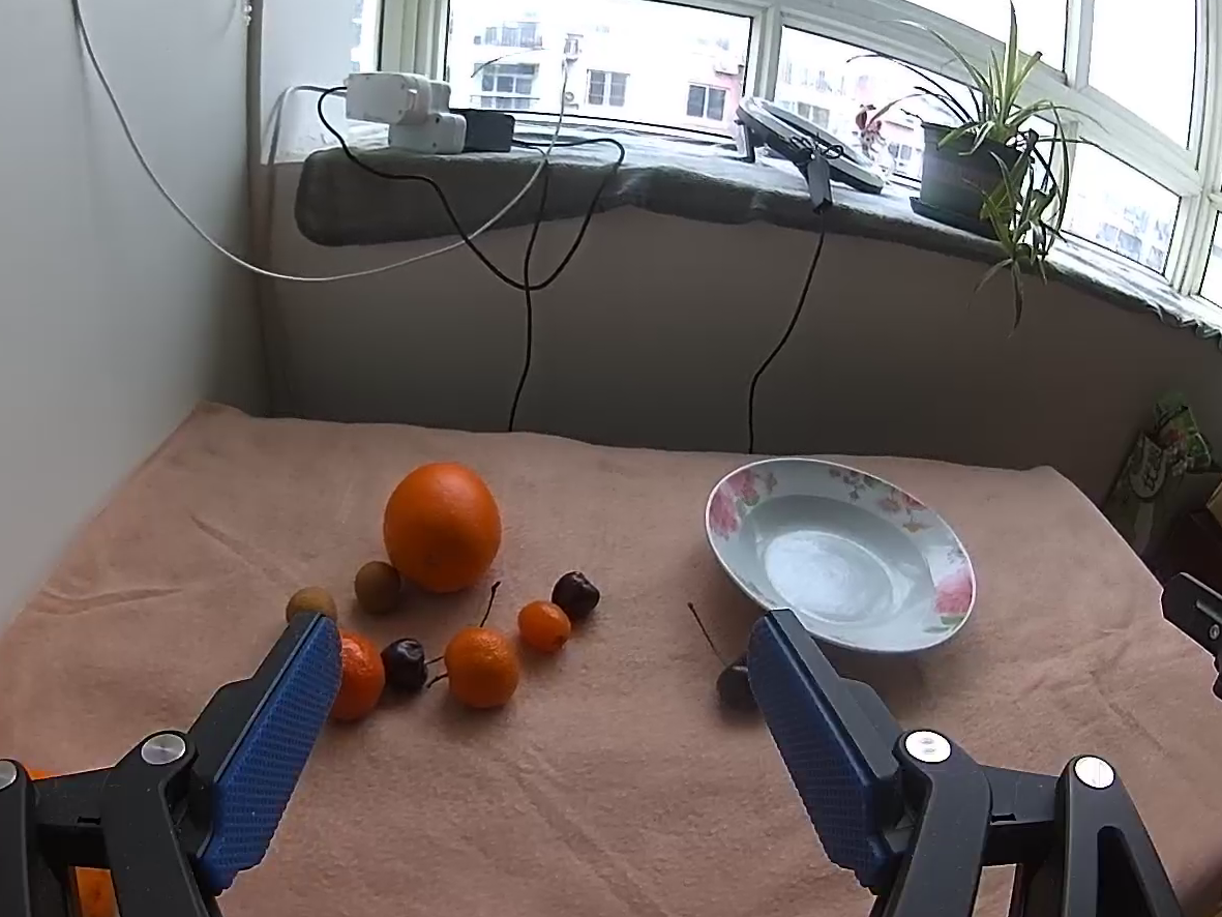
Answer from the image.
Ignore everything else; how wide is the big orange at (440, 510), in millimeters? roughly 62 mm
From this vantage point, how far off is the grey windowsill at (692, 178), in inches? roughly 20.6 in
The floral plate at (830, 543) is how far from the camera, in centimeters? roughly 38.8 cm
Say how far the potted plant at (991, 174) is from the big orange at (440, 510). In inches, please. roughly 25.3 in
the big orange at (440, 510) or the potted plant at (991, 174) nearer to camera the big orange
